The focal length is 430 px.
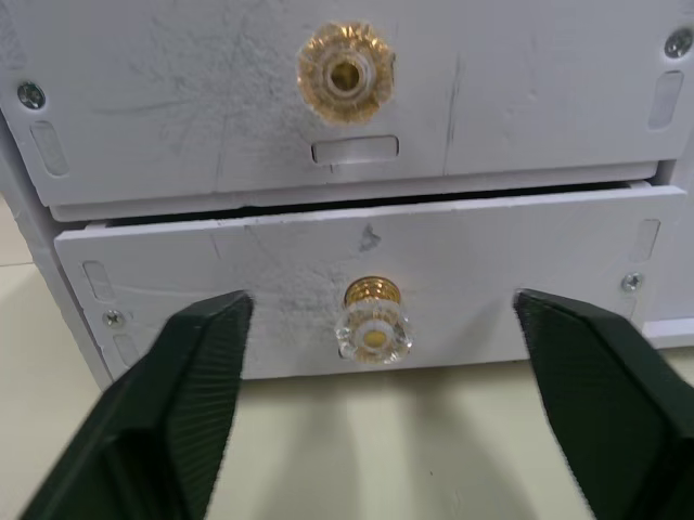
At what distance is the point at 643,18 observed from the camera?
3.24 inches

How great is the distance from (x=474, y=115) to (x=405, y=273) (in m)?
0.039

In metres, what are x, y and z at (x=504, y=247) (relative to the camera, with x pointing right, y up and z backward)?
(0.038, 0.003, -0.101)

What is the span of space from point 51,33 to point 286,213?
57 mm

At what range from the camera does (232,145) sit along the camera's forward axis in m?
0.092

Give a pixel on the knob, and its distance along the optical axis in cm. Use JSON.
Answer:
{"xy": [373, 323], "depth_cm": 9.7}

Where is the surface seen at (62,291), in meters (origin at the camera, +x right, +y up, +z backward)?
(-0.073, -0.008, -0.109)

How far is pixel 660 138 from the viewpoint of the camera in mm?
92

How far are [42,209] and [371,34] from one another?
8.5 cm

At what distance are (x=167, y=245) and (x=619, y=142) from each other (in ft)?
0.342

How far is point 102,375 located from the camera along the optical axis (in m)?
0.121

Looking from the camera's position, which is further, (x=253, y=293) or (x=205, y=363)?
(x=253, y=293)

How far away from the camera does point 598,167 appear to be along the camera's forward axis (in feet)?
0.316

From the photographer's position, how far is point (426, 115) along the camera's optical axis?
0.090 m

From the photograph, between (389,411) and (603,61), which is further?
(389,411)

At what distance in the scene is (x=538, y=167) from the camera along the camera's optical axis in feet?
0.311

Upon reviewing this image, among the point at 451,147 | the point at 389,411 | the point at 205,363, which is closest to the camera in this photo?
the point at 205,363

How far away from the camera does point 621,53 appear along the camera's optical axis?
0.278 feet
